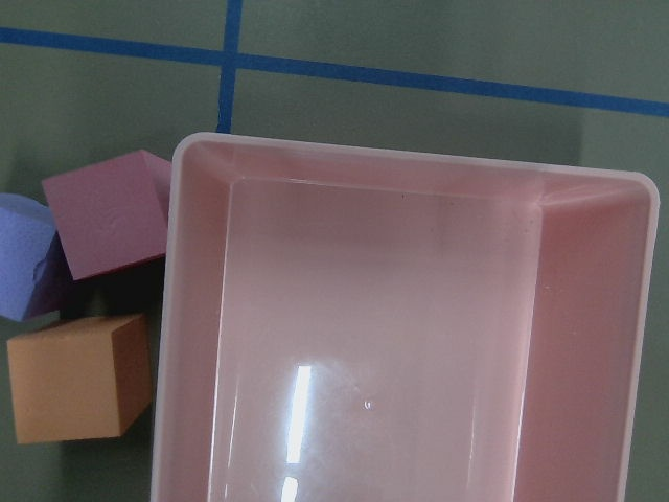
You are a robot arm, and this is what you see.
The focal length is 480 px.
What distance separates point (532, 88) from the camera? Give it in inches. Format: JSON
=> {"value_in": 13.5}
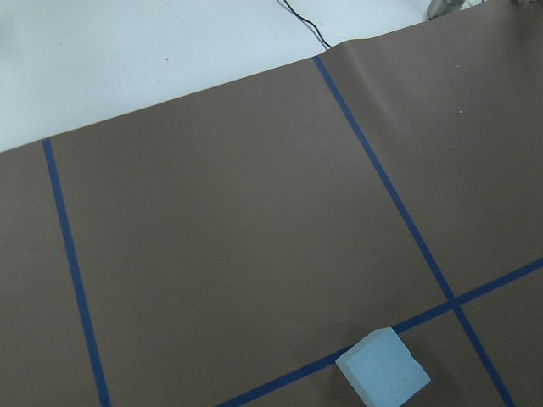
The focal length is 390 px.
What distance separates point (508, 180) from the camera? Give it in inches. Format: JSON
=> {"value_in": 20.9}
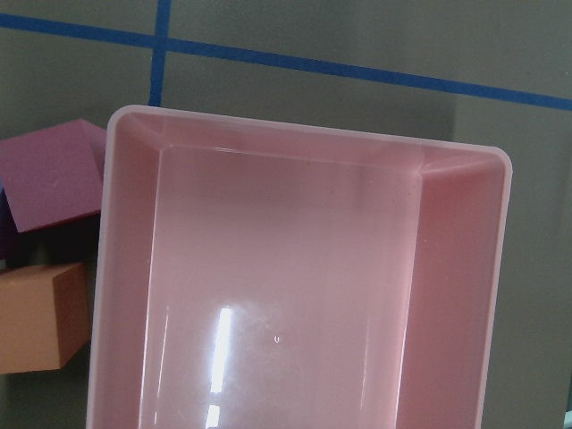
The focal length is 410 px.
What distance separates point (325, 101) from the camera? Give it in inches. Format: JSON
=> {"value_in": 13.7}
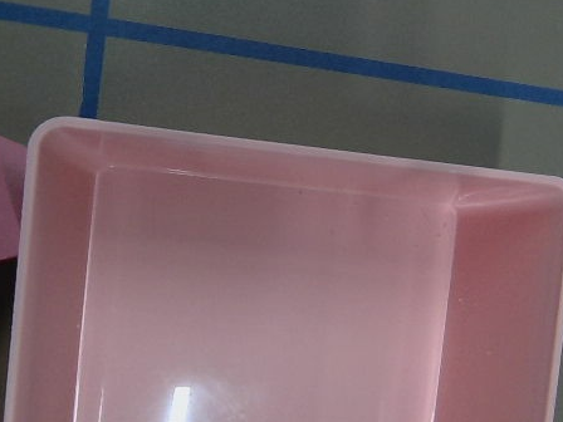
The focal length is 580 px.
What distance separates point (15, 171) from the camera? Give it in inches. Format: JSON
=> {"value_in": 11.6}
